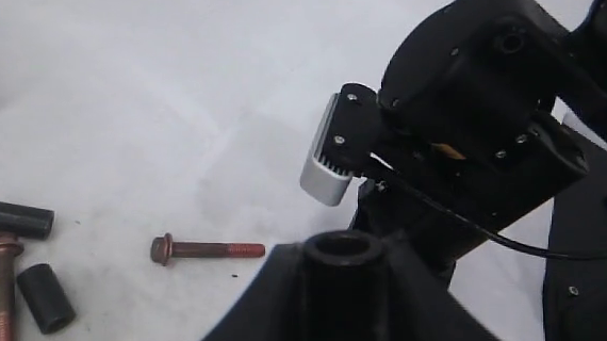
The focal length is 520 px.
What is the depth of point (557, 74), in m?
0.21
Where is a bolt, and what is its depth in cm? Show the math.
Pixel: (163, 248)
Opposite edges: (151, 250), (245, 242)
Apparent span = √((245 - 151)² + (250 - 242)²) = 94 px
True span ≈ 6.0 cm
Depth = focal length × true span / apparent span = 520 × 6.0 / 94 = 33.2 cm
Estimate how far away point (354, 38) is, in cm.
59.2
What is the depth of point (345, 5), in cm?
63.5
